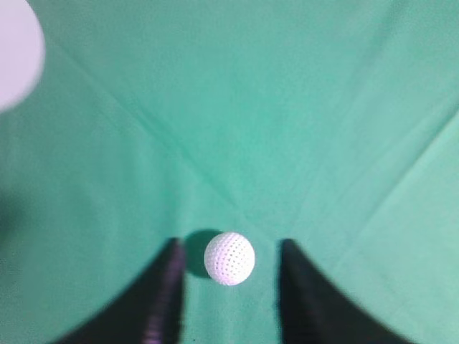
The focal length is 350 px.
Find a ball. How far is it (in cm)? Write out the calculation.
Location: (230, 254)
Edge pixels: (211, 240), (247, 276)
Size in pixels = √((247 − 211)² + (276 − 240)²) = 51 px
Physical size ≈ 4.0 cm
Depth = focal length × physical size ÷ size in pixels = 350 × 4.0 ÷ 51 = 27.5 cm
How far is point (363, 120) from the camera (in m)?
0.313
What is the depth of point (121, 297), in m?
0.080
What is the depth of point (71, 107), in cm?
32.0
